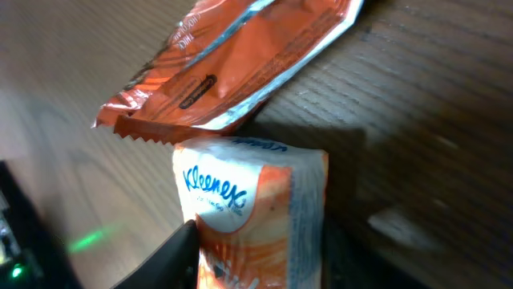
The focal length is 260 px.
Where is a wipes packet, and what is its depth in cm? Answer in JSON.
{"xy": [252, 180], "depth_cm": 7.4}
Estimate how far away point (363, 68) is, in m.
0.08
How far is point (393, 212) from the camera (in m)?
0.08
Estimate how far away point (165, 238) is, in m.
0.17
